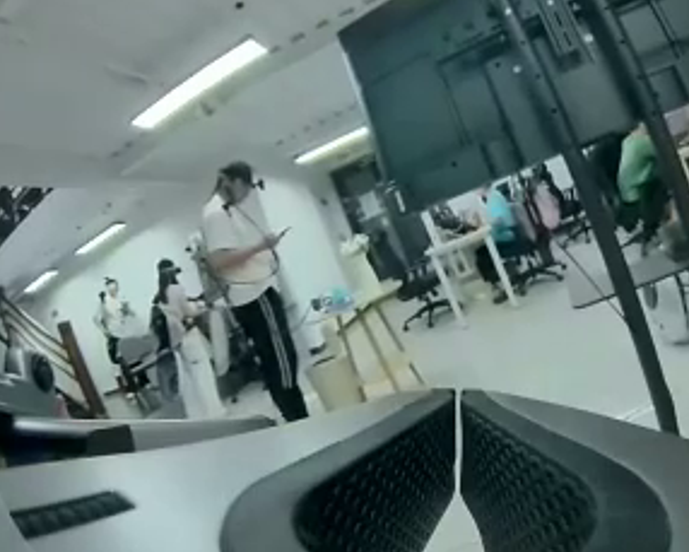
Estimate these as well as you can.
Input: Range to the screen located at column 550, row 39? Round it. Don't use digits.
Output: Sixty-nine centimetres
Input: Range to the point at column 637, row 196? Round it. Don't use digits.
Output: Two hundred thirty centimetres
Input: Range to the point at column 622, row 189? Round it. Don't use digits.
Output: Two hundred forty-one centimetres
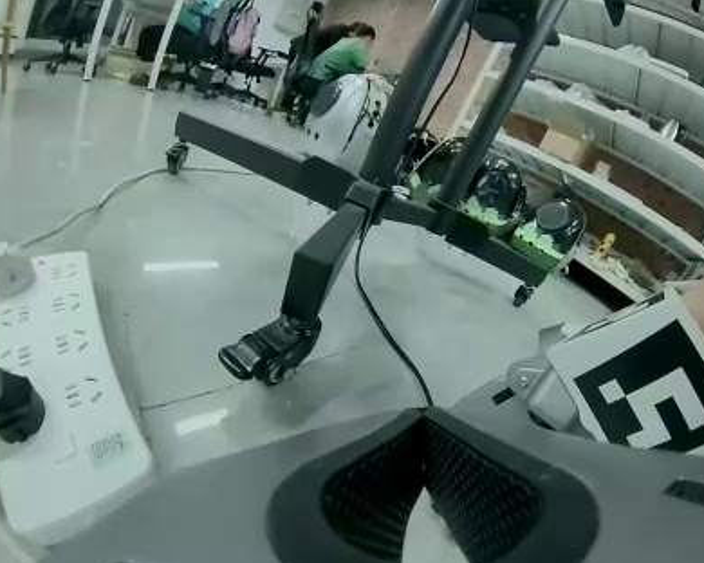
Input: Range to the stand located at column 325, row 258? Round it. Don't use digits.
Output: Seventeen centimetres
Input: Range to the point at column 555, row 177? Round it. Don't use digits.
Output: One hundred sixty-three centimetres
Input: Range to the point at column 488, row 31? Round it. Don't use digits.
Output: Forty-nine centimetres
